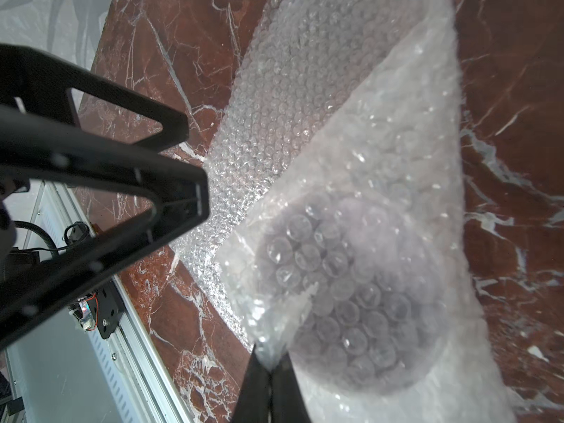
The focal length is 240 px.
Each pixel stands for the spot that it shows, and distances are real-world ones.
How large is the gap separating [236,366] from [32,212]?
654 mm

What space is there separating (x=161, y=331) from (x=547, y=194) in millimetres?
380

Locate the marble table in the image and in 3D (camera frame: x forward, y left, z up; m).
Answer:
[541,109], at (0.147, -0.149, 0.055)

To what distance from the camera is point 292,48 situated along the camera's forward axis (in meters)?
0.224

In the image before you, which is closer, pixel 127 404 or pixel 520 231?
pixel 520 231

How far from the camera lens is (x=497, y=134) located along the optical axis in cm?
15.6

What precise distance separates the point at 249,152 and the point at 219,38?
0.450 ft

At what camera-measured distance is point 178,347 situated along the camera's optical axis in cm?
28.4

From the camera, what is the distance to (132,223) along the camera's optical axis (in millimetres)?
64

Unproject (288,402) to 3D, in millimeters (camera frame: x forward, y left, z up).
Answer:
(64, -1, -48)

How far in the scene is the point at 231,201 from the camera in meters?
0.252

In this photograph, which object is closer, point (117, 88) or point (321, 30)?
point (117, 88)

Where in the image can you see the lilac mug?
(358, 300)

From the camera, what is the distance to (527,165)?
149 millimetres

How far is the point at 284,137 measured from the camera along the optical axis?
22.5cm

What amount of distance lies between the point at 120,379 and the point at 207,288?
23.0 centimetres

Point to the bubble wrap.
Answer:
(358, 165)

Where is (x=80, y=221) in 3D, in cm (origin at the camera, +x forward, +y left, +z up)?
(42.2, 38.0, -1.7)

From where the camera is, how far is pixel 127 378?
12.93 inches

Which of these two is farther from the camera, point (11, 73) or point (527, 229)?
point (527, 229)
